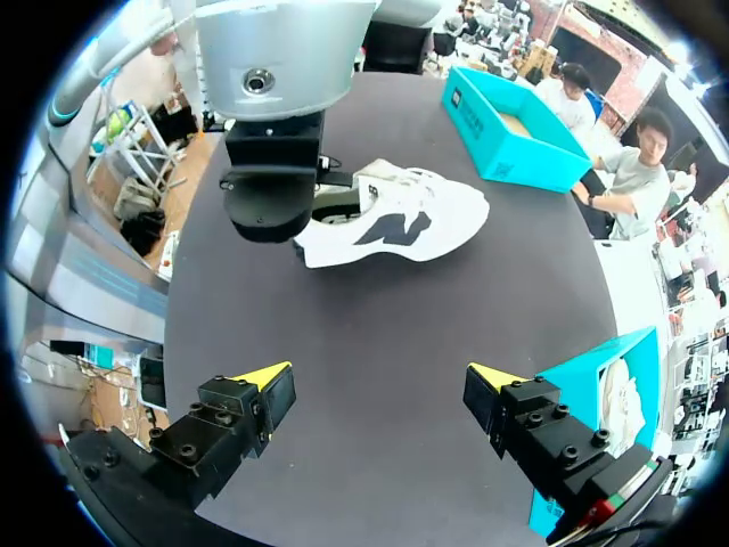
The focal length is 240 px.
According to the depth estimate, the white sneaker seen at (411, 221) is 296 millimeters from the camera.
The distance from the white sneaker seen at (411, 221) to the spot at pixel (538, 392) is 259 millimeters.
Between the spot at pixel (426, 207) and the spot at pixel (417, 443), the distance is 330 millimeters.
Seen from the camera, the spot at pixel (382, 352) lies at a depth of 326 millimeters.
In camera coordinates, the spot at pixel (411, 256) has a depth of 340 millimeters.
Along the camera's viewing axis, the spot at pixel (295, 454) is 261 millimeters out.
